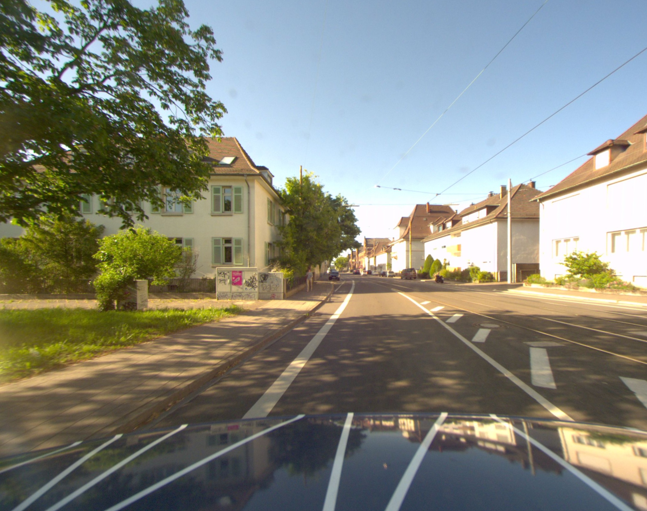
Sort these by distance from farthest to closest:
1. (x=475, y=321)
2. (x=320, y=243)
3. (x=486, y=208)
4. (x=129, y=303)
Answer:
(x=486, y=208) → (x=320, y=243) → (x=129, y=303) → (x=475, y=321)

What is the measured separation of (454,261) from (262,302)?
116ft

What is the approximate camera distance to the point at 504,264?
2852 cm

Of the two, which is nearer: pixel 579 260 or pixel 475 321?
pixel 475 321

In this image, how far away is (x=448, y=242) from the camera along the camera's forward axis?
41681 millimetres

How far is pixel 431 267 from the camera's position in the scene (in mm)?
42635

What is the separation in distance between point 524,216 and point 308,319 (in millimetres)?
29600

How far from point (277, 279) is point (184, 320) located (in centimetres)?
595

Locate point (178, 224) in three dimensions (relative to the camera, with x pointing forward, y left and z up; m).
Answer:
(19.06, 9.18, 1.95)

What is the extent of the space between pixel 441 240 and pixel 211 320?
4268 centimetres

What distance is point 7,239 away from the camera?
16.7 metres

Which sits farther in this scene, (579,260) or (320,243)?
(320,243)

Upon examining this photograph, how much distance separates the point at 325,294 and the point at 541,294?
1357cm

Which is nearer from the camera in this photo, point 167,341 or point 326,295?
point 167,341

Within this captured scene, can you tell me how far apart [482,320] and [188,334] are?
7941mm

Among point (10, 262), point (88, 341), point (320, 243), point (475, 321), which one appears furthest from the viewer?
point (320, 243)

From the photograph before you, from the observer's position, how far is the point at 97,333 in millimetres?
7068

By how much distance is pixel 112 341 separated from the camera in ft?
20.4

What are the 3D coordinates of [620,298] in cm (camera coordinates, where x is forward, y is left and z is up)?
(1253, -1516, -214)

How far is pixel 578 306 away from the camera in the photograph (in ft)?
32.0

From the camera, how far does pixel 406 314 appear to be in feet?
30.2

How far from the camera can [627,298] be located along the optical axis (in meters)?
12.4

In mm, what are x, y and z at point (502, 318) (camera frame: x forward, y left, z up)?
(7735, -5417, -1901)
